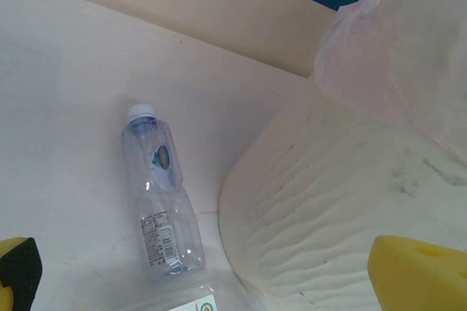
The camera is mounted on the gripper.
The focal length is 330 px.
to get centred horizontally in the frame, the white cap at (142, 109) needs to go right.
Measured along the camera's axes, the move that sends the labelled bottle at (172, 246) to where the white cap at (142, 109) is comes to 0.039m left, 0.121m up and 0.081m forward.
